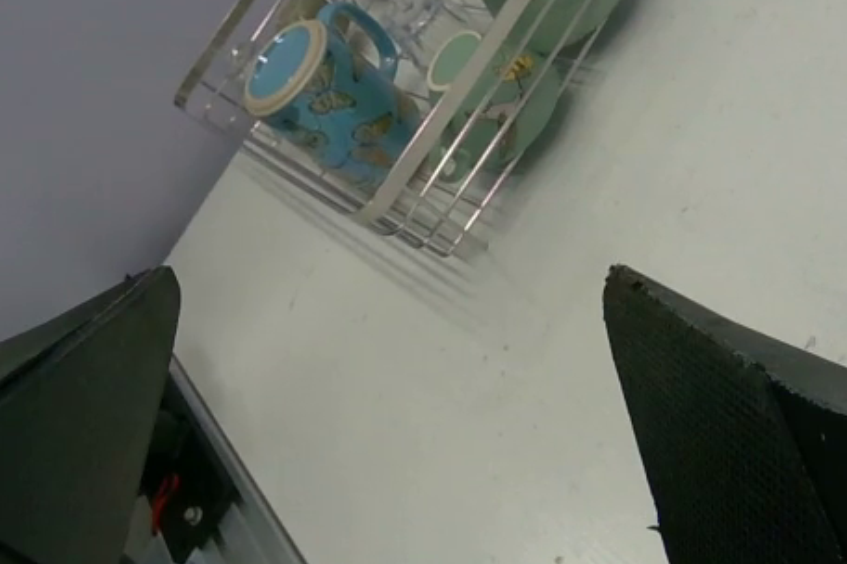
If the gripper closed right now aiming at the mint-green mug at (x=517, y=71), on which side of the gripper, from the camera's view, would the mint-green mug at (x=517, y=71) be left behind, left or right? right
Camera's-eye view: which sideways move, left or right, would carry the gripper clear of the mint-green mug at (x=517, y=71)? left
